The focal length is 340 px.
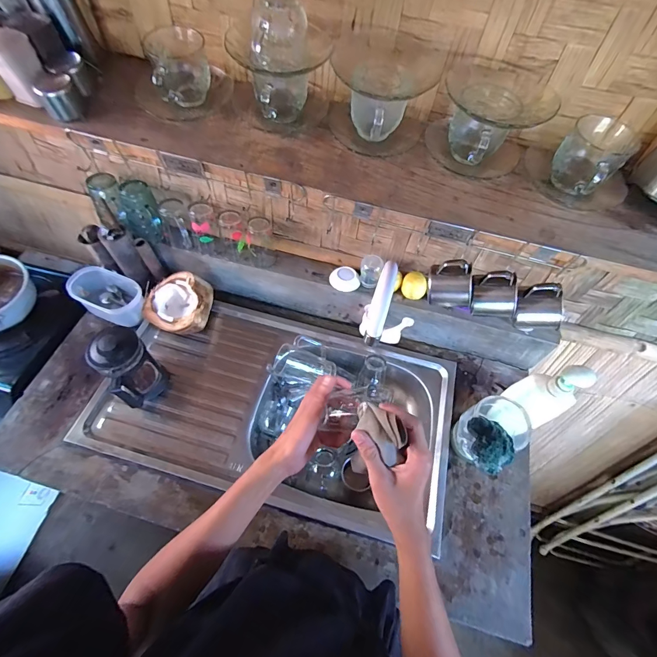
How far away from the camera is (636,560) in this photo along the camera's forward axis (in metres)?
1.28

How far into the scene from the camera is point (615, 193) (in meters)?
0.48

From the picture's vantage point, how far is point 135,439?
71.5 cm

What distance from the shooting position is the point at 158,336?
2.705 ft

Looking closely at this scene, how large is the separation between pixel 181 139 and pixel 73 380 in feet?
1.93

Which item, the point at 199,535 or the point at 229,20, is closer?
the point at 199,535

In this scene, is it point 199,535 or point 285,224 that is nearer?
point 199,535

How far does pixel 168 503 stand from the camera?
2.106ft

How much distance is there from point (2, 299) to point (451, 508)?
1.10m

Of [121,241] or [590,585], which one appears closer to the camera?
[121,241]

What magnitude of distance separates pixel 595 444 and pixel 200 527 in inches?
45.10

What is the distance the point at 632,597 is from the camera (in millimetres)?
1195

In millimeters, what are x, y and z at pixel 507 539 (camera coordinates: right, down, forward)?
(336, 395, 639)

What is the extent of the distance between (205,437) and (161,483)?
11.0 centimetres

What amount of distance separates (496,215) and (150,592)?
62.2 cm

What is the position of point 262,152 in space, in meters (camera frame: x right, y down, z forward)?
(-0.096, -0.255, 0.494)

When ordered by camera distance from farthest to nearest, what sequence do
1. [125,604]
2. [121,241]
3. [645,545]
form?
[645,545]
[121,241]
[125,604]

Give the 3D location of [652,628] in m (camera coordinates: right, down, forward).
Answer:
(1.068, 0.991, 1.127)

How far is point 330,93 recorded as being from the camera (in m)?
0.55

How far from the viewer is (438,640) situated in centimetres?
35.8

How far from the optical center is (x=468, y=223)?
0.45 meters

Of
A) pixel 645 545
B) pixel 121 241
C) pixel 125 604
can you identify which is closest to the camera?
pixel 125 604

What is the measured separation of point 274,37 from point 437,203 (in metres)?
0.29
